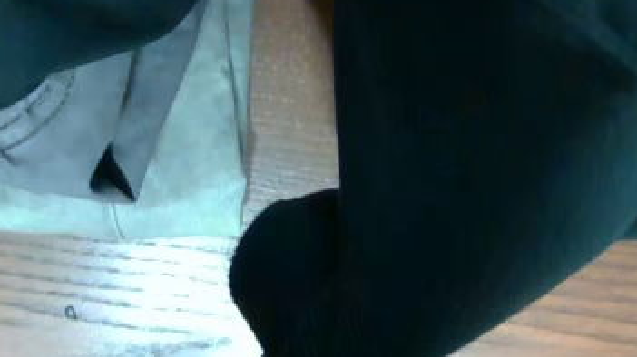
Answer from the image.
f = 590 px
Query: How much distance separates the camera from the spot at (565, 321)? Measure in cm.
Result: Around 27.7 centimetres.
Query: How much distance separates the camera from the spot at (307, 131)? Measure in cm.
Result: Around 24.4 centimetres.
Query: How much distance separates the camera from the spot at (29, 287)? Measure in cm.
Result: Around 24.4 centimetres.
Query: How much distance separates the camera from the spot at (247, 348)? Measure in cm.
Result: Around 26.2 centimetres.
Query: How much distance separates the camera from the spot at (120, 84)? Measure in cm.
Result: Around 17.3 centimetres.
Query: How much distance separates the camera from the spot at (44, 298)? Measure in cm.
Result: Around 24.6 centimetres.
